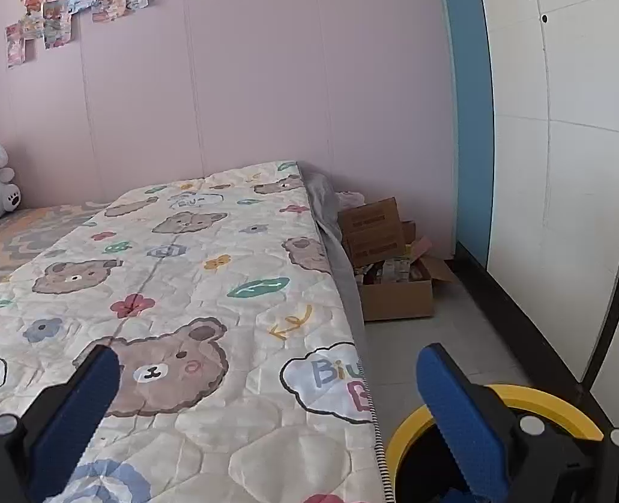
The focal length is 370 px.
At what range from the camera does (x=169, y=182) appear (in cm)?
172.3

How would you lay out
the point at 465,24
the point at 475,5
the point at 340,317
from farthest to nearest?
1. the point at 465,24
2. the point at 475,5
3. the point at 340,317

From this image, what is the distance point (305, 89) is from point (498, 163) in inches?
35.00

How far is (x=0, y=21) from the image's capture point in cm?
130.3

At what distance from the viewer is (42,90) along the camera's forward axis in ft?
4.95

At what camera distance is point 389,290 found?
1512 millimetres

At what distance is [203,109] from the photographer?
1.59 metres

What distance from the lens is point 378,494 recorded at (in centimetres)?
26.2

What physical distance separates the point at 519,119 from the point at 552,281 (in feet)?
1.73

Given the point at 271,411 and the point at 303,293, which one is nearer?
the point at 271,411

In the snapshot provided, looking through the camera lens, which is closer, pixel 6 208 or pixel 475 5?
pixel 475 5

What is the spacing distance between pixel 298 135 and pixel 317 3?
25.23 inches

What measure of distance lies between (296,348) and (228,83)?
144.5 centimetres

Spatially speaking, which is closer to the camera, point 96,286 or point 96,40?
point 96,286

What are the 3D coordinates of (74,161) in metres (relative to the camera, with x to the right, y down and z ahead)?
(-1.273, -0.493, 1.671)

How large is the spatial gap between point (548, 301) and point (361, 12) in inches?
54.76

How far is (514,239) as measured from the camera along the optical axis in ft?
3.86

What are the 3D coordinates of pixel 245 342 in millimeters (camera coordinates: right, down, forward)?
(-84, 123, 482)

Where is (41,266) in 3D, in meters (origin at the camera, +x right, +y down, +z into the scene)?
(-0.722, 0.047, 0.809)

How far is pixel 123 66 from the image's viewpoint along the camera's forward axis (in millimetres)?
1492

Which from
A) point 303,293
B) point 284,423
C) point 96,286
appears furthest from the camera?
point 96,286

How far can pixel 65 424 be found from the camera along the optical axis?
0.231 ft

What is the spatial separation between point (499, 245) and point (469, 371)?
1.605ft
